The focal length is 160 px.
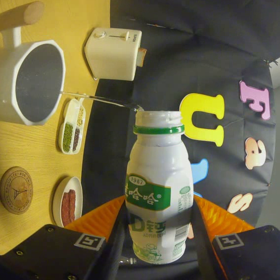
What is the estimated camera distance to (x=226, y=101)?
107.4 cm

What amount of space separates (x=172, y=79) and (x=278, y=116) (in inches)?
84.18

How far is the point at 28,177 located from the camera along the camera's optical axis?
0.278 metres

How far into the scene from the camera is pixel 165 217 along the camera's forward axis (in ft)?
0.344

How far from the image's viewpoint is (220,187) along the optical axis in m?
0.941

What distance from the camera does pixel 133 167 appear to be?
0.114 metres

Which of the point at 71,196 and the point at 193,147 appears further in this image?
the point at 193,147

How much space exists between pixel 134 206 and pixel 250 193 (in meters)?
1.264

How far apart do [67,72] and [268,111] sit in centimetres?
157.7

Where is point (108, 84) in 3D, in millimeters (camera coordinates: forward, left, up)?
(969, 209, 398)

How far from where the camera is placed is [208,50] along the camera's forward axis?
1099 millimetres

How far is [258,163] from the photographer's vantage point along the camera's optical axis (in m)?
1.006

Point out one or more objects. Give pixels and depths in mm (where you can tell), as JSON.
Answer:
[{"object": "white cup", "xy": [11, 81]}, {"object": "small plate", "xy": [67, 201], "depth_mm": 450}, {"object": "bottle", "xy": [158, 181], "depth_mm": 103}, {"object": "toaster", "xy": [114, 53], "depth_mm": 550}]

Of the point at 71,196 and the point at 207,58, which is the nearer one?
the point at 71,196

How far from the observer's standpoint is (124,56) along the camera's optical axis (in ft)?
1.865

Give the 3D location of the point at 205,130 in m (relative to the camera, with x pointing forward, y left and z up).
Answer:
(0.996, -0.429, 0.067)

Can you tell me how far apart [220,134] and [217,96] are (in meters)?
0.341

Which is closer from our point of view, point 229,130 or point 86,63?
point 86,63
